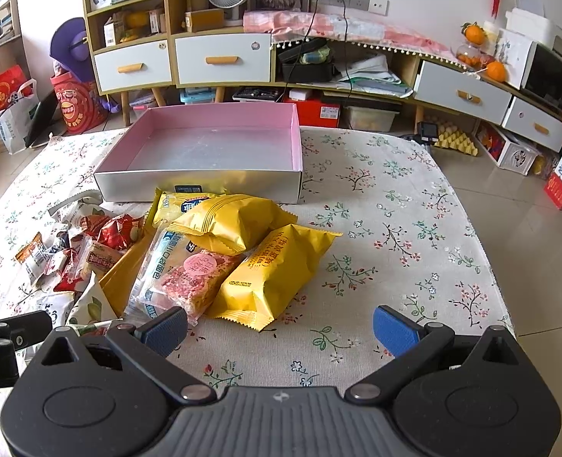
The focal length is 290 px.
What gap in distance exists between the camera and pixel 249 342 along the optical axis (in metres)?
0.207

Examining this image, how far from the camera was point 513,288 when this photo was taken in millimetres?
646

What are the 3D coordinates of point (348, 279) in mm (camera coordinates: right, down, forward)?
(62, 46, 254)

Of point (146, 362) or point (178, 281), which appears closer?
point (146, 362)

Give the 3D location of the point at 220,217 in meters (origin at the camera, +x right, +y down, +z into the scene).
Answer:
(-0.044, -0.008, 0.207)

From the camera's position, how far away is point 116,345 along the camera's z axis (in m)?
0.069

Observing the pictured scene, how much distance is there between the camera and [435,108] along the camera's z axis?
3.102 feet

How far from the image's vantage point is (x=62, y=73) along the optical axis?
0.918 meters

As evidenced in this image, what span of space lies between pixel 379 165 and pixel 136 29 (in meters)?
1.168

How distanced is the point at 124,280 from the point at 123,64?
1088mm

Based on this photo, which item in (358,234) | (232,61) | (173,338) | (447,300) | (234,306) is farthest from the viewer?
(232,61)

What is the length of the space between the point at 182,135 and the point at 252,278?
0.320 metres

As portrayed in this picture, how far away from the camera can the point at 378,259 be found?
0.891ft

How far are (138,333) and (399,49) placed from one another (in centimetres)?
110.2

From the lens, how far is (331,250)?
10.86 inches

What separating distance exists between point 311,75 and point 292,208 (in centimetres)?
81.2

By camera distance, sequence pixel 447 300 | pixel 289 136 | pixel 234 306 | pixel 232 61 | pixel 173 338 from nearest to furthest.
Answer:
pixel 173 338
pixel 234 306
pixel 447 300
pixel 289 136
pixel 232 61

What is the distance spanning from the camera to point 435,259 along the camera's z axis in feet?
0.894

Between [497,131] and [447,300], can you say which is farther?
[497,131]

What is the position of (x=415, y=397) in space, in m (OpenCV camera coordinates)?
(0.029, 0.036, 0.049)

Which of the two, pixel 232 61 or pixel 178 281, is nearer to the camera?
pixel 178 281

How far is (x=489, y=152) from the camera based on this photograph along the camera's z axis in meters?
1.115

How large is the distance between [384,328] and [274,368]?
0.111 metres
